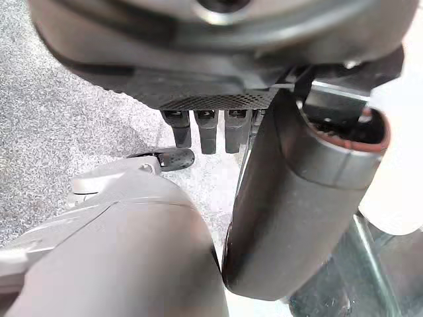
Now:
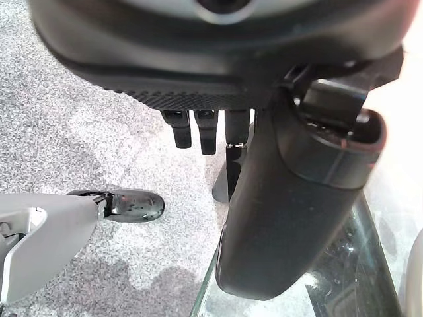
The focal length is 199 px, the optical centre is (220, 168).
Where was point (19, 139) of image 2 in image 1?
[73, 127]
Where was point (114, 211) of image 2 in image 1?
[162, 164]
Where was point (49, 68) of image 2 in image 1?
hidden
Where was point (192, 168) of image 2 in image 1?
hidden
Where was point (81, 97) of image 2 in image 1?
hidden
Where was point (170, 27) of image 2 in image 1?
on the gripper
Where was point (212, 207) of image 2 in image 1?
hidden
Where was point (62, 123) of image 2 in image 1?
[99, 107]
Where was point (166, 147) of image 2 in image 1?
hidden
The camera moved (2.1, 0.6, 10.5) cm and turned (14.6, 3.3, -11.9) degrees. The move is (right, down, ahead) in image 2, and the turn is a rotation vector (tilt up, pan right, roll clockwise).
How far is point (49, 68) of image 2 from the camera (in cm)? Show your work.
Match in image 1: hidden, so can't triangulate
Depth by eye: about 45.1 cm
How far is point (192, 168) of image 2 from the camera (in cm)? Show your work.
Match in image 1: hidden, so can't triangulate
Depth by eye: about 51.9 cm
